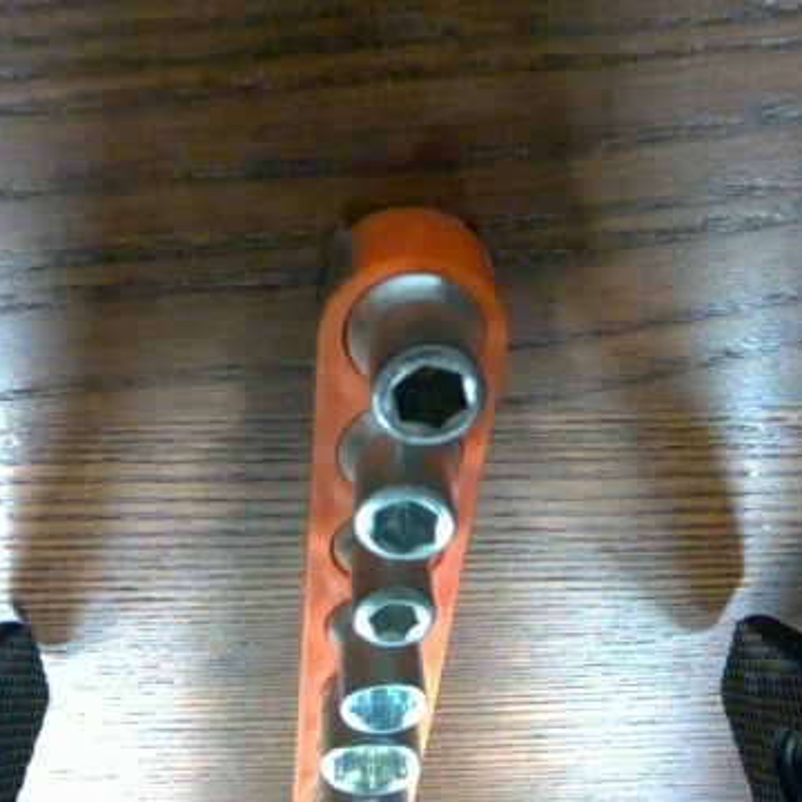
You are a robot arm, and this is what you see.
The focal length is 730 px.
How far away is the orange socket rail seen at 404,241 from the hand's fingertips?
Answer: approx. 59 millimeters
